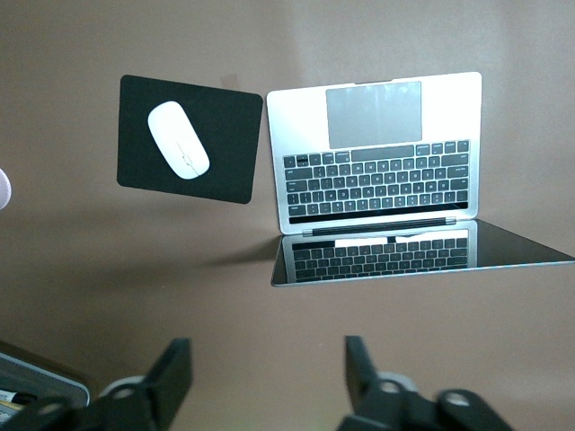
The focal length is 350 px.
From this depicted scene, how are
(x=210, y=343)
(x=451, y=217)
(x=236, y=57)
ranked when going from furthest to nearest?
(x=210, y=343) → (x=451, y=217) → (x=236, y=57)

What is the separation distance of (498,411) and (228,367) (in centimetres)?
48.5

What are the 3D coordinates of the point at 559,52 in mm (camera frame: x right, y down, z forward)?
(373, -232, 480)

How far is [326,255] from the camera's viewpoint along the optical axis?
429mm

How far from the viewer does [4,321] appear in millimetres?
586

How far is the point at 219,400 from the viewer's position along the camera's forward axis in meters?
0.615

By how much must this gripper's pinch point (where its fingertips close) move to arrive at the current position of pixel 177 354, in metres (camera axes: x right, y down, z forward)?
(-0.035, -0.008, -0.026)

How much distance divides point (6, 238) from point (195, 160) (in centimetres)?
34.1

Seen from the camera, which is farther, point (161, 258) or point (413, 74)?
point (161, 258)

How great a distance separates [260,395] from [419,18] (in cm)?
64.5

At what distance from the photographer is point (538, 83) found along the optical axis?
48.9cm

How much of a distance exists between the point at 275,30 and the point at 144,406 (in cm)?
49.2

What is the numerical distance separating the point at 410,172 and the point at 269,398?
45.2 centimetres

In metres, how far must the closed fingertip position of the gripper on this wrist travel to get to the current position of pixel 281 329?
0.436

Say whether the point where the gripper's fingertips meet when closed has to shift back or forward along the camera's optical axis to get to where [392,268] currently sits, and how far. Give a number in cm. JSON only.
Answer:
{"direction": "forward", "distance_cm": 20.2}

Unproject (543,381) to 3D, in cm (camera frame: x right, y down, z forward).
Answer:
(43.9, 28.1, 60.0)

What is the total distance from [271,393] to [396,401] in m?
0.571

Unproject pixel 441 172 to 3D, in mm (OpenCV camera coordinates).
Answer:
(224, -69, 515)

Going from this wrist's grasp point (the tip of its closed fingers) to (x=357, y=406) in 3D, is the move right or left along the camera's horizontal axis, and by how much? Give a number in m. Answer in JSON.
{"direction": "right", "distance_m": 0.031}

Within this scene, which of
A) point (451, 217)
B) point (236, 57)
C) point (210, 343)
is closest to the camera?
point (236, 57)

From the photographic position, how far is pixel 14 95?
0.502 metres

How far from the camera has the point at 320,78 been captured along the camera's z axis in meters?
0.492

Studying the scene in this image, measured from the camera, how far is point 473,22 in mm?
473

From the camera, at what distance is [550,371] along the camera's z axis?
59.5cm

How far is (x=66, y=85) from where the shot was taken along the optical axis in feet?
1.633

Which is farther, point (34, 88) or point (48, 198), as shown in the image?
point (48, 198)
